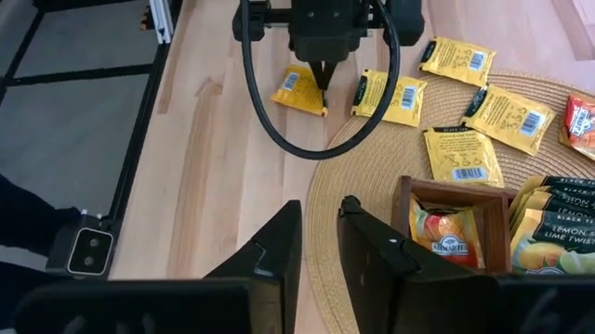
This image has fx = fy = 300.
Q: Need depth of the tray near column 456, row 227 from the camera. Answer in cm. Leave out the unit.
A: 26.1
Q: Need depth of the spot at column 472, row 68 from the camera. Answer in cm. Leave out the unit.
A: 34.4
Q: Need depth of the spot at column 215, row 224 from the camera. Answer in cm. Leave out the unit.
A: 32.9
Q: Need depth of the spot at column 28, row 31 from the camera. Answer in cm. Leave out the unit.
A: 200.3
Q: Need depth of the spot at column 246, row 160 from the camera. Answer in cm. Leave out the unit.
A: 35.5
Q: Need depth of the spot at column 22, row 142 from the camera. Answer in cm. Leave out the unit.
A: 159.9
